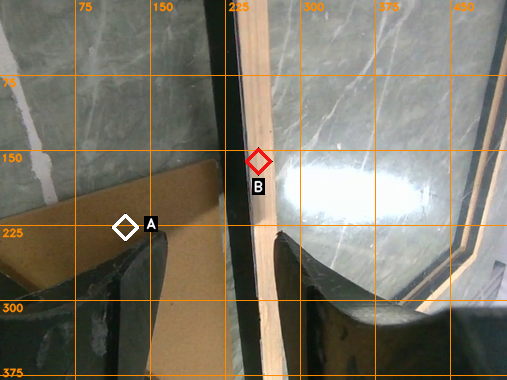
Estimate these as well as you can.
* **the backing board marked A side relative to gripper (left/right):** left
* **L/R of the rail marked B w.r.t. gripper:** right
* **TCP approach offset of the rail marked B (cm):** 3
